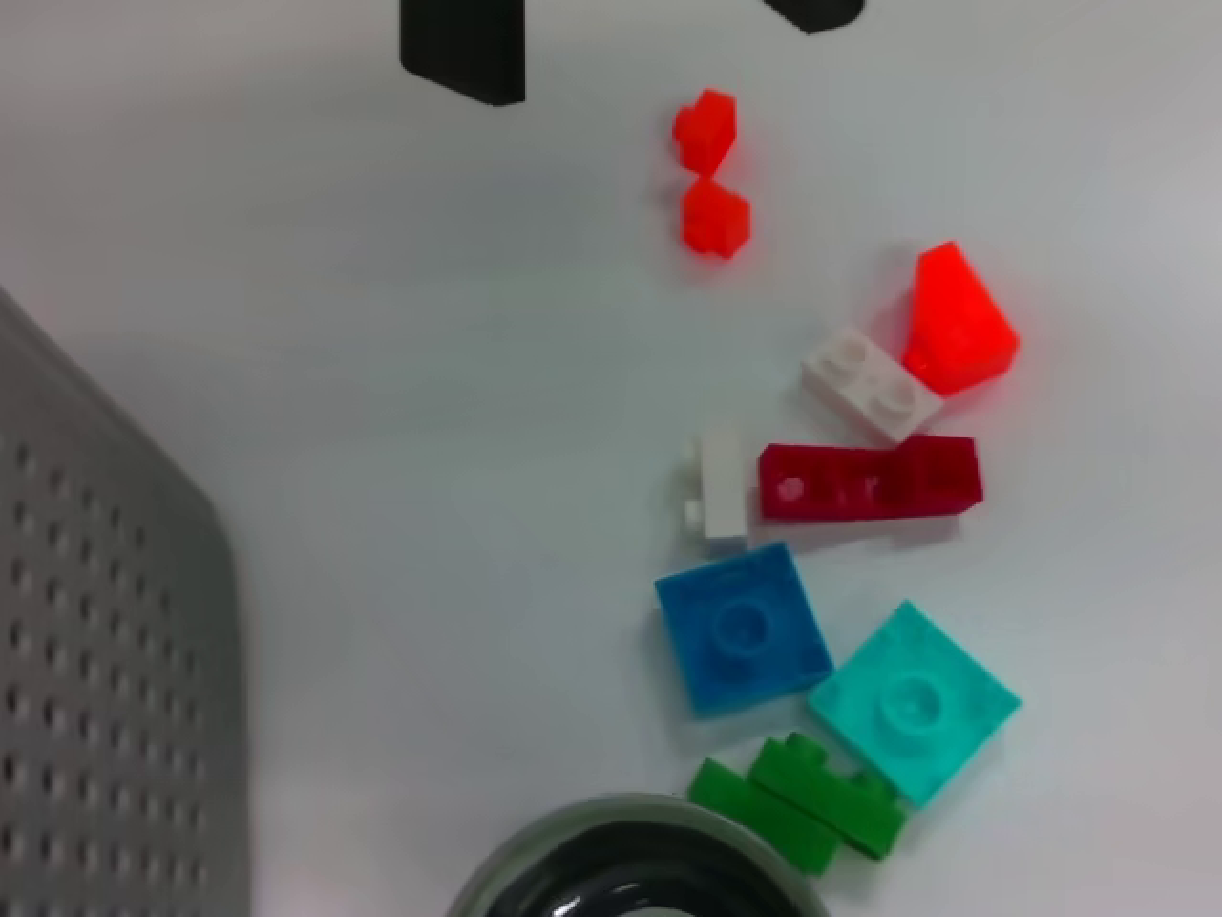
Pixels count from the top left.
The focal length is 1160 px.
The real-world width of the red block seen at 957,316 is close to 2.4 cm.
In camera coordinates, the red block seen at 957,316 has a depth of 28.0 cm.
